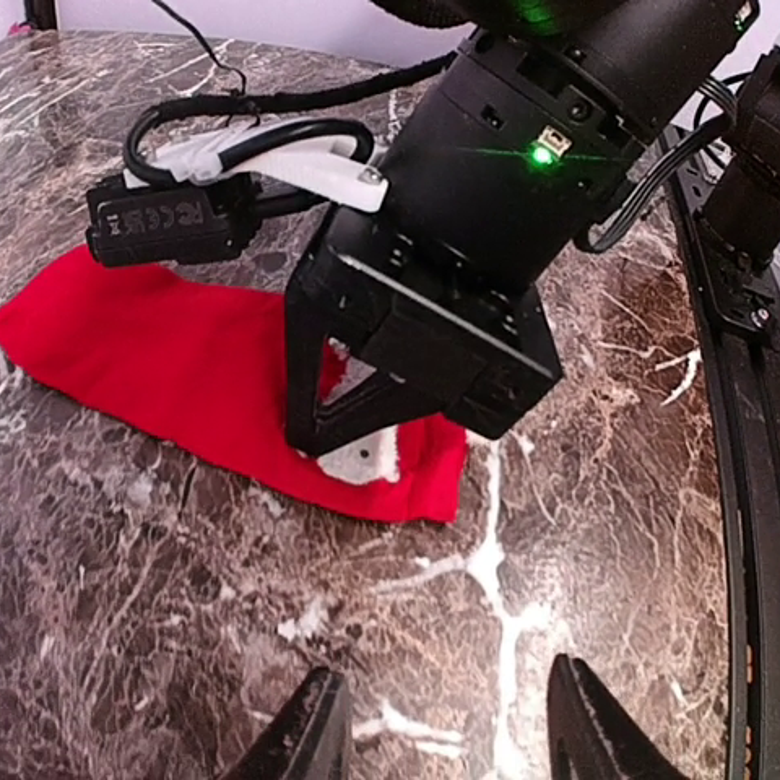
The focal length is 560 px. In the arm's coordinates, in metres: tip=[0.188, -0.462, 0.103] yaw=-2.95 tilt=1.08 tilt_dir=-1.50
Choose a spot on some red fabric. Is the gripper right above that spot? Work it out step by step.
Red fabric: at (160, 350)
Going straight down, the gripper lands at: (385, 717)
Offset right in the image ~ -0.103 m
Offset up in the image ~ 0.134 m
Image right, in the arm's axes = (cos(yaw), sin(yaw)) = (cos(-2.95), sin(-2.95)) = (-0.982, -0.190)
Image up, in the arm's axes = (-sin(yaw), cos(yaw)) = (0.190, -0.982)
Move = offset right * image right + offset up * image up = -0.103 * (-0.982, -0.190) + 0.134 * (0.190, -0.982) = (0.127, -0.112) m
New position = tip + move = (0.188, -0.462) + (0.127, -0.112) = (0.315, -0.574) m
Distance to move = sqrt(0.127**2 + (-0.112)**2) = 0.169 m
Lined up (within 0.02 m)? 0.169 >= 0.02, so no
